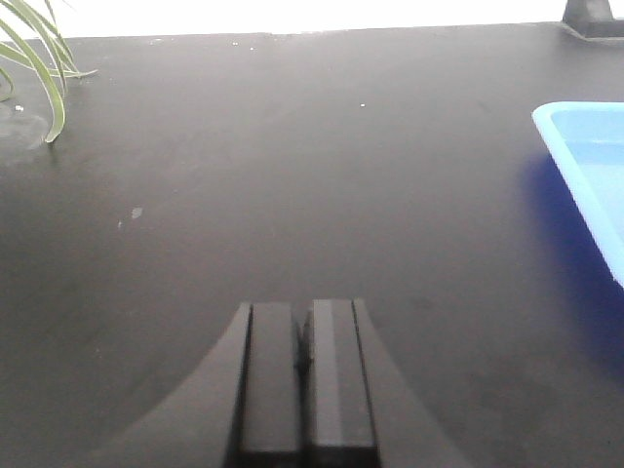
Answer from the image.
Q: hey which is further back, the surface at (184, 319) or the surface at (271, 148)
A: The surface at (271, 148)
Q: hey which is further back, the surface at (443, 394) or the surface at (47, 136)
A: The surface at (47, 136)
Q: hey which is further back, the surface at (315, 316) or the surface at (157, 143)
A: The surface at (157, 143)
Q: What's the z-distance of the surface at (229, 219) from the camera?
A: 0.376 m
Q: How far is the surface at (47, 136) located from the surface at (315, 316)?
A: 0.497 m
